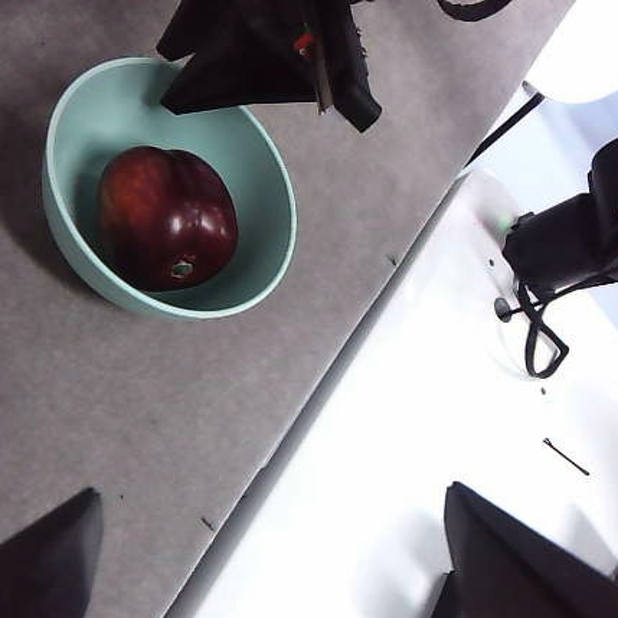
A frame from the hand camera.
Prompt: With the gripper camera view in mind, would the red apple be narrower than 3 cm? Answer in JSON.
Response: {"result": false}

Prompt: Along the camera's axes, how far is it from the teal bowl seen at x=110, y=111 to the red apple seen at x=167, y=215 in each of left/right, up/down and forward/back? In cm, please. Positive means right and up and forward. Answer in JSON.
Response: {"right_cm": 3.0, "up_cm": -5.2, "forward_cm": -2.2}

